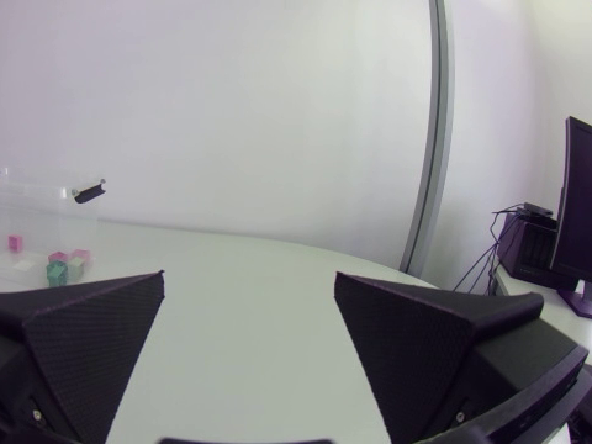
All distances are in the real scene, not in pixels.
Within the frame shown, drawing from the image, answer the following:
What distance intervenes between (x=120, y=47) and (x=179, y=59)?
0.631ft

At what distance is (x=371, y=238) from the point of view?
37.08 inches

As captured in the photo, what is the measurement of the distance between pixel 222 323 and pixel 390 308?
360 millimetres

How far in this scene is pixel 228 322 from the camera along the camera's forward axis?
38.9 centimetres

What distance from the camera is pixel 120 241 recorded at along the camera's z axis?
0.574 metres

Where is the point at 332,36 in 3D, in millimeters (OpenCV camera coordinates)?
(133, -563, 723)

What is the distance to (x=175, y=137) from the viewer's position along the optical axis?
691mm

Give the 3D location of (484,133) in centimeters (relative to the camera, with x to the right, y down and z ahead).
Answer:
(85.7, -36.8, 100.2)

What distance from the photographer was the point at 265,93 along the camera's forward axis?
2.376 feet

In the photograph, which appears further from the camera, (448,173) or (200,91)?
(448,173)

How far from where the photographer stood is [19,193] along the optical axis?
0.786ft

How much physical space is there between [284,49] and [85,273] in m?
0.755

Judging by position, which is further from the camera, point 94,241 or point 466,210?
point 466,210

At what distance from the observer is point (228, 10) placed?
62.3cm

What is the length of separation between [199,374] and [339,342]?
8.19 inches

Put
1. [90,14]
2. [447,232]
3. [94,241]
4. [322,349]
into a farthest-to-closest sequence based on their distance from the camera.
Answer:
[447,232] → [90,14] → [94,241] → [322,349]

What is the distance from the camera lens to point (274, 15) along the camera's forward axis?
0.662m

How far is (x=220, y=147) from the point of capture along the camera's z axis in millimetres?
732

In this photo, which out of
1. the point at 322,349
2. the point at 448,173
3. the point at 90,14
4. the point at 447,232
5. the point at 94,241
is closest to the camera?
the point at 322,349

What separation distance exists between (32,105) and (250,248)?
82.8 cm

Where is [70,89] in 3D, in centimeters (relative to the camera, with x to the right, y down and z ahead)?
(-64.4, -38.9, 55.3)

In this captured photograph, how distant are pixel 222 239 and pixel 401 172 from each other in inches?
24.59

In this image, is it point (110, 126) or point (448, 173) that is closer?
point (110, 126)
